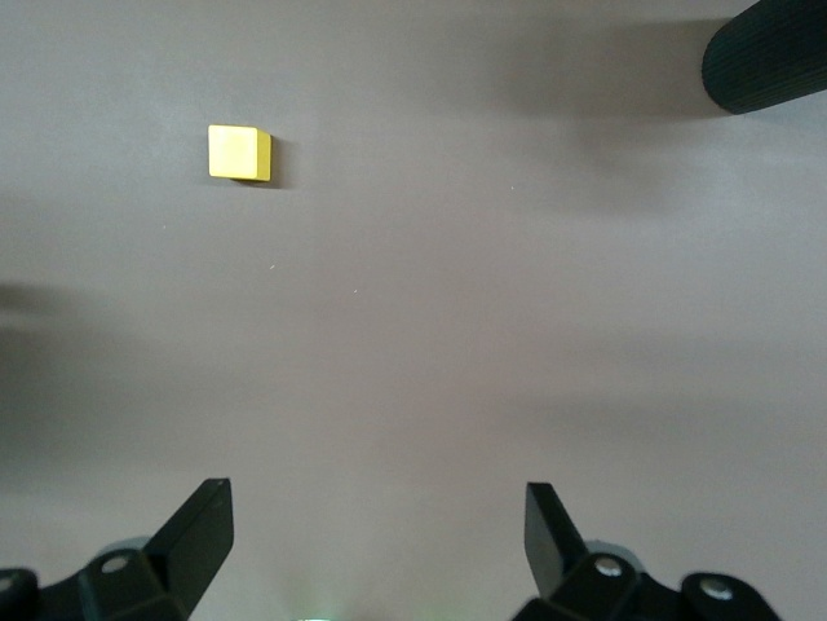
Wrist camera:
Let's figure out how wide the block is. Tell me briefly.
Close to 6.3 cm.
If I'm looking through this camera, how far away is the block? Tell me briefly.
It's 50.3 cm away.
